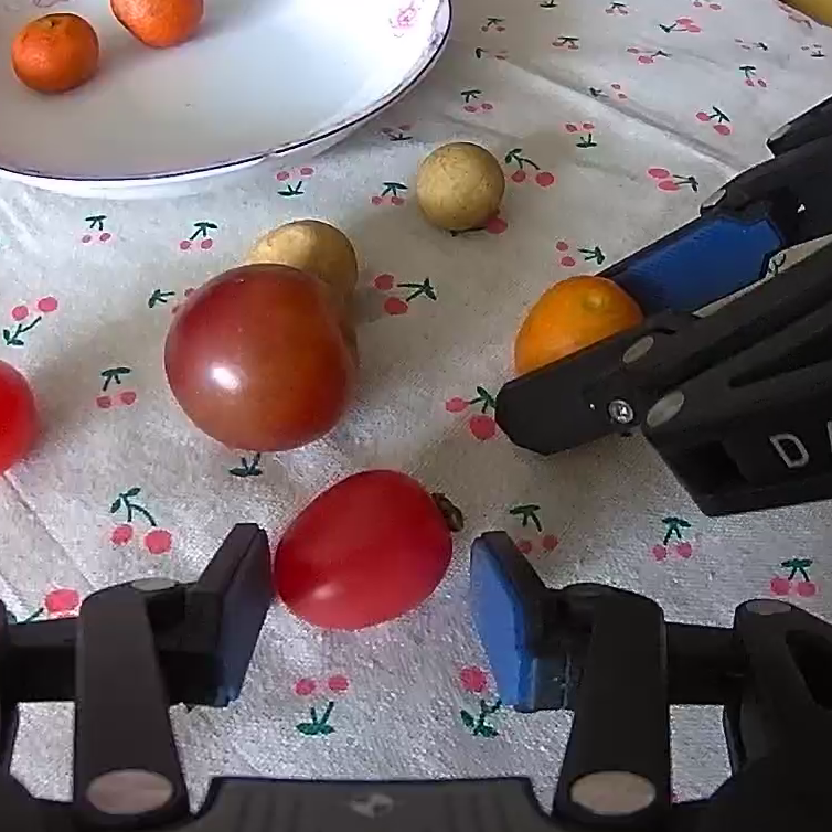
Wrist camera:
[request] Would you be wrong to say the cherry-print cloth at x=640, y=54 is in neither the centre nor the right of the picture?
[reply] yes
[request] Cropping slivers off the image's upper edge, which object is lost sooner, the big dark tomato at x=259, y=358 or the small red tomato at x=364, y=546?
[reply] the big dark tomato
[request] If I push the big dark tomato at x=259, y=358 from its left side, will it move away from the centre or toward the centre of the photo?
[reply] toward the centre
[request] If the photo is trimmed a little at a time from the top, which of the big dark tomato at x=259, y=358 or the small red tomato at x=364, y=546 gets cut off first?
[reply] the big dark tomato
